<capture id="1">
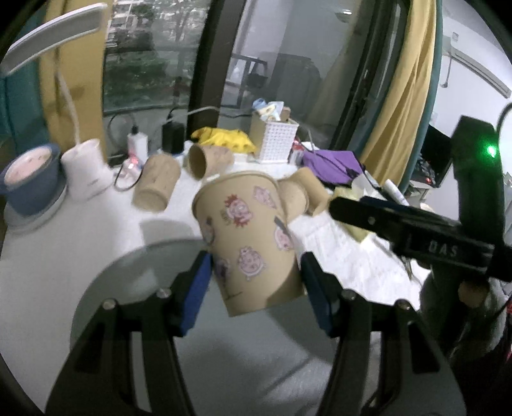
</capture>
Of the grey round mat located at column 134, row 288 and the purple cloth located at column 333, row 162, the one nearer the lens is the grey round mat.
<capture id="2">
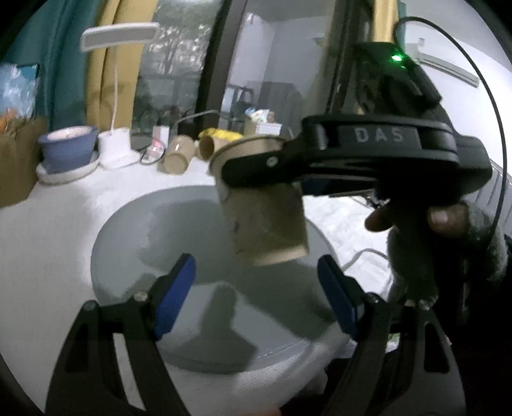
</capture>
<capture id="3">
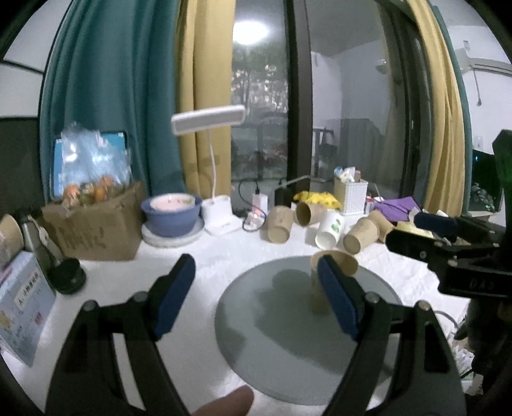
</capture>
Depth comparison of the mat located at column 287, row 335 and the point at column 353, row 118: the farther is the point at column 353, row 118.
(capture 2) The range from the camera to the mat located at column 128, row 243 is 19 centimetres.
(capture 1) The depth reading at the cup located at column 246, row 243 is 10 centimetres.
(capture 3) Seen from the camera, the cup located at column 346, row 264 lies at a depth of 25 centimetres.
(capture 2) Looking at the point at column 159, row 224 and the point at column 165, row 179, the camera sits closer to the point at column 159, row 224.
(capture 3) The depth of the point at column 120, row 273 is 32 centimetres.
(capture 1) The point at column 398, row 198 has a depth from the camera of 43 centimetres.
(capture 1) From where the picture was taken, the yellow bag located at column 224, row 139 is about 42 centimetres away.
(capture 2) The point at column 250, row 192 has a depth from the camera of 12 centimetres.
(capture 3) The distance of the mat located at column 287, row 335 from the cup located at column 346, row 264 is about 13 centimetres.
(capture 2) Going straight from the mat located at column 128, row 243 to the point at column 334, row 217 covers 34 centimetres.
